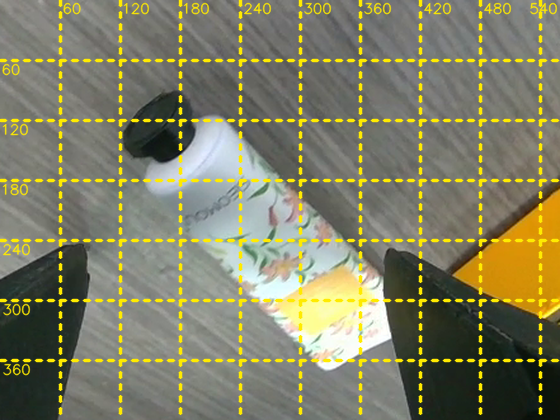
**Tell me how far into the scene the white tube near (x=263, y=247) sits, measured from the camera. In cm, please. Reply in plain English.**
Looking through the camera, the white tube near (x=263, y=247) is about 14.2cm away.

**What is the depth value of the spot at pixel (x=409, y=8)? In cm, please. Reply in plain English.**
The camera sees the spot at pixel (x=409, y=8) at a depth of 13.3cm.

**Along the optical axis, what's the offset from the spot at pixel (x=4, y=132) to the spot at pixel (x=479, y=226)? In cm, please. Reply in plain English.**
Behind the spot at pixel (x=4, y=132), at a greater camera distance, sits the spot at pixel (x=479, y=226), by 4.2cm.

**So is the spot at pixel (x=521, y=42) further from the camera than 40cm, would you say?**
no

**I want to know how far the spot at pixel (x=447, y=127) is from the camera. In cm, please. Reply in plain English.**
From where the picture was taken, the spot at pixel (x=447, y=127) is about 15.3cm away.

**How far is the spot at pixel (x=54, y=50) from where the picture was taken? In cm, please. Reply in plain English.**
Looking through the camera, the spot at pixel (x=54, y=50) is about 12.3cm away.

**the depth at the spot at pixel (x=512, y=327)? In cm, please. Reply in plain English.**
The spot at pixel (x=512, y=327) appears at a camera distance of 9.5cm.

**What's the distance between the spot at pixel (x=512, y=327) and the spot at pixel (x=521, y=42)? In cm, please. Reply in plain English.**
The distance separating the spot at pixel (x=512, y=327) and the spot at pixel (x=521, y=42) is roughly 8.2cm.

